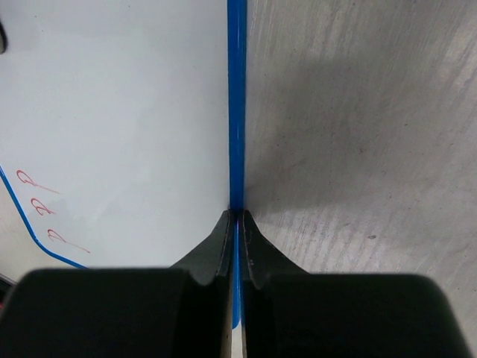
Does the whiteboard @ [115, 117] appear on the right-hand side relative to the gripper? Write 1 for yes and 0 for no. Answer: 0
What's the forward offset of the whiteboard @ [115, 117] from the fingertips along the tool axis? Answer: About 44 mm.
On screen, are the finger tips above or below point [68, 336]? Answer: Above.
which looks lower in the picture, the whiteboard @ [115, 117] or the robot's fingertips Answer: The robot's fingertips.
